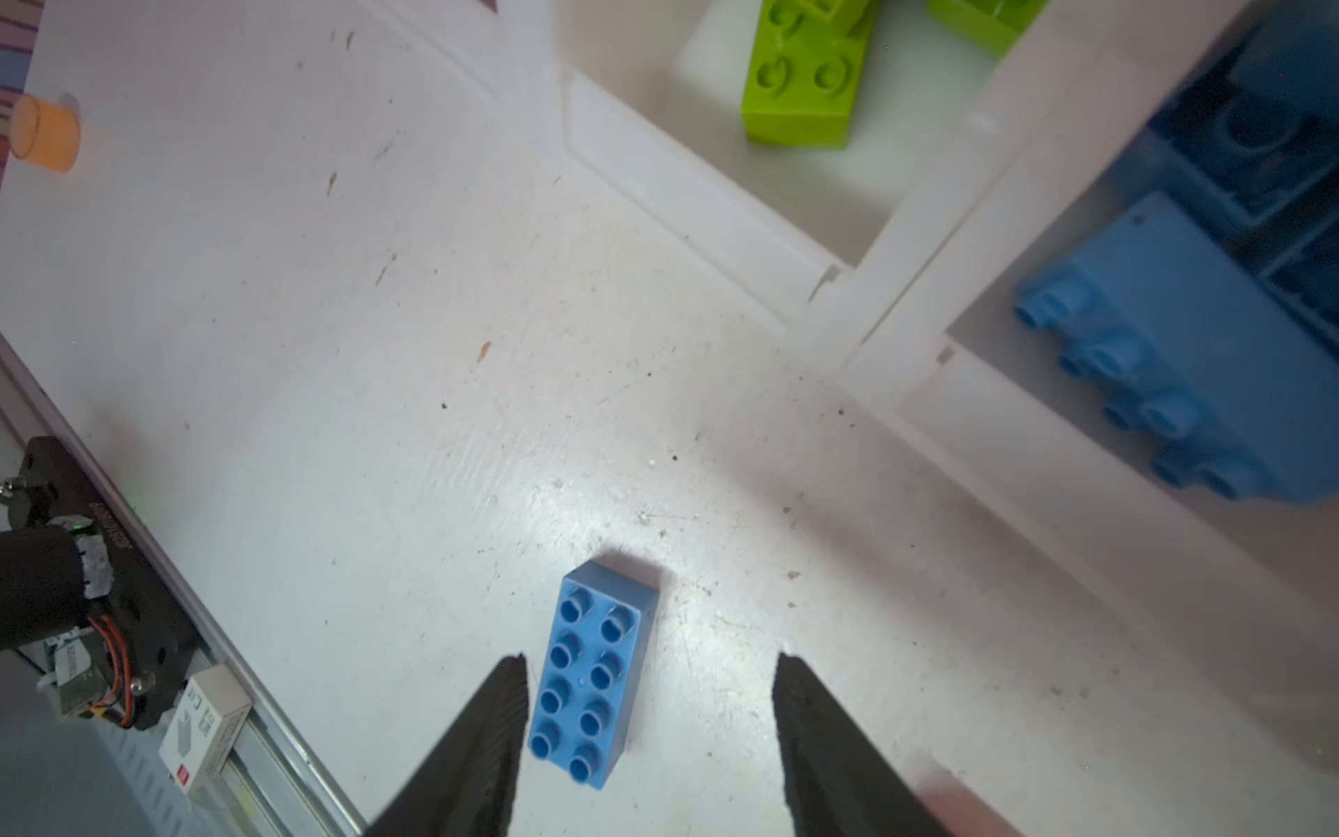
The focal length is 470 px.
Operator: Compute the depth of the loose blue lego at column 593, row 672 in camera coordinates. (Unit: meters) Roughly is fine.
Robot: 0.16 meters
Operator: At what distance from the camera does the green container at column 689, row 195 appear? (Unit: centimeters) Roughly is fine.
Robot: 13 centimeters
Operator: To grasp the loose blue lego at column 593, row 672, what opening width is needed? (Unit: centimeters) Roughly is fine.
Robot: 3 centimeters
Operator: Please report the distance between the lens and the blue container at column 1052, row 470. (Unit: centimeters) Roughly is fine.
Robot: 10 centimeters
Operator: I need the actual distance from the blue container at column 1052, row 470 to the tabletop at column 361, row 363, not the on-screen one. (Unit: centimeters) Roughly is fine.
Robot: 26 centimeters
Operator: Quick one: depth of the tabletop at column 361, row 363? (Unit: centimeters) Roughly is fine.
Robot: 23 centimeters
